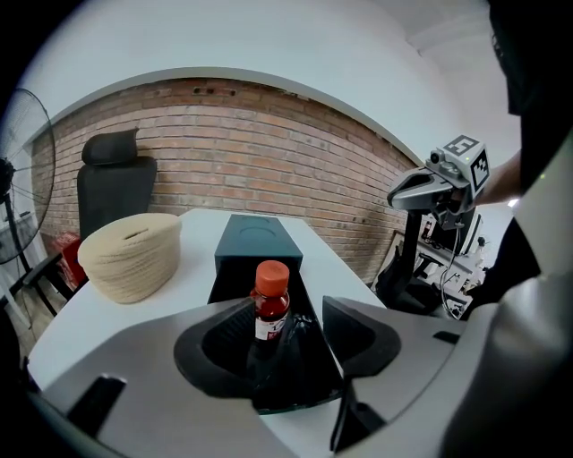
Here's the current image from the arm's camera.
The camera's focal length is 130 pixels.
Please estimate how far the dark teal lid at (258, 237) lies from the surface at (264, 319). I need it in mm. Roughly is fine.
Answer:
Approximately 189 mm
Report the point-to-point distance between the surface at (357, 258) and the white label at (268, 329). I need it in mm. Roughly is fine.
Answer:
Approximately 1227 mm
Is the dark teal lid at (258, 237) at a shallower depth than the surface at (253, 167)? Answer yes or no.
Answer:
Yes
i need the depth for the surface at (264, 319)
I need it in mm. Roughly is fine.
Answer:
Approximately 120 mm
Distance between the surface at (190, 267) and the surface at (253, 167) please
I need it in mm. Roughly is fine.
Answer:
Approximately 588 mm
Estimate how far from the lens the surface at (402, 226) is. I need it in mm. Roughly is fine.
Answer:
Approximately 1200 mm
